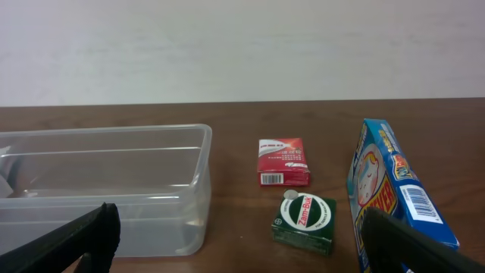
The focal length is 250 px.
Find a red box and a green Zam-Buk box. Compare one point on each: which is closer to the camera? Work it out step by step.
Red box: pixel (283, 171), depth ≈ 33.0 cm
Green Zam-Buk box: pixel (301, 227), depth ≈ 25.8 cm
Depths: 25.8 < 33.0
Closer to the camera: green Zam-Buk box
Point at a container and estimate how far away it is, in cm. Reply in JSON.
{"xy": [133, 167], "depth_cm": 35.3}
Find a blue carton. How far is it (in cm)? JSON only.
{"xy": [384, 186], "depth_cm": 22.0}
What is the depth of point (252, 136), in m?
0.474
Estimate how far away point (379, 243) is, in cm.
8.5
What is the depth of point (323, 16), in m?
0.500
